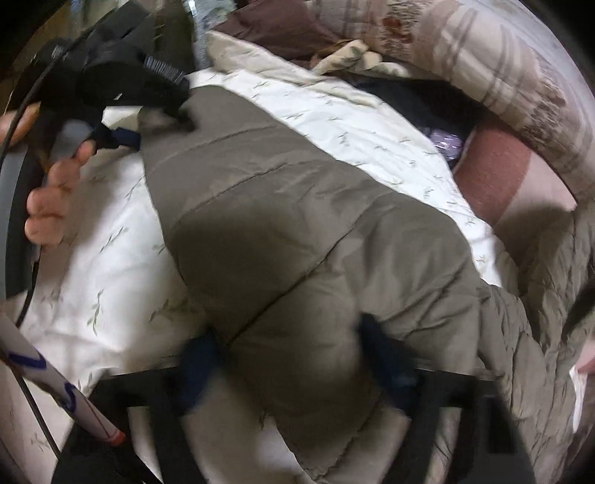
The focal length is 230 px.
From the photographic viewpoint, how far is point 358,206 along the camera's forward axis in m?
0.13

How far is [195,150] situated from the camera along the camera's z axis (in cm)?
15.0

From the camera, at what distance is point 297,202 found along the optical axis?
0.12 meters

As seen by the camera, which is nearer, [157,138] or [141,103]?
[141,103]

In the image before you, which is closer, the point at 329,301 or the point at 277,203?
the point at 329,301

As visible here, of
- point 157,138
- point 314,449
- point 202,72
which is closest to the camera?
point 314,449

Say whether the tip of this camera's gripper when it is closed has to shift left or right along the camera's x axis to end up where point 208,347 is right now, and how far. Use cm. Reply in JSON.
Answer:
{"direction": "left", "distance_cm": 3.8}

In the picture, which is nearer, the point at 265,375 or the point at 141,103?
the point at 265,375

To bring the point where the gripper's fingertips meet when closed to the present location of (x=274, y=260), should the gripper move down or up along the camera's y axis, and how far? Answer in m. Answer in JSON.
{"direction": "up", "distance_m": 0.035}

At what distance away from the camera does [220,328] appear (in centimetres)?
9.6

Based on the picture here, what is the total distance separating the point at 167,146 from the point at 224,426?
0.665ft

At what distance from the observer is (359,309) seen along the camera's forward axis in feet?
0.32

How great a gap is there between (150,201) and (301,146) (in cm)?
12.8

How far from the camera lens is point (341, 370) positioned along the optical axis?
0.262ft

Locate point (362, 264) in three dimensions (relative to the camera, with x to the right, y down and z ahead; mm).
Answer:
(34, 4, 108)

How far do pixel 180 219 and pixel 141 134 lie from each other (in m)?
0.14

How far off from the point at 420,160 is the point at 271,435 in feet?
1.14

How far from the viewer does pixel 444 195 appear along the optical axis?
249 millimetres

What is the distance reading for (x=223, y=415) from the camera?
3.48 inches

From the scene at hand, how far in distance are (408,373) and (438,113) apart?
45.0 cm

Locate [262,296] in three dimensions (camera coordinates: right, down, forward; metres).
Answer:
(-0.013, 0.016, 0.094)

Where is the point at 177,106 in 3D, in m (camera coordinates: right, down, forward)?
(-0.092, -0.119, 0.134)

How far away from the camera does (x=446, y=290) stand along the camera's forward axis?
0.10 m

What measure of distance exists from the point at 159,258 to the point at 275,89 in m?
0.32

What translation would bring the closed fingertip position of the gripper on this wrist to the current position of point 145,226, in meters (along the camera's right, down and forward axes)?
(-0.106, -0.059, 0.007)

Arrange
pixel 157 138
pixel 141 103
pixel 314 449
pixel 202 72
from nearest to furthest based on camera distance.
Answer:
pixel 314 449 < pixel 141 103 < pixel 157 138 < pixel 202 72

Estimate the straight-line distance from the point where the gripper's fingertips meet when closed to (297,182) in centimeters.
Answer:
8.4
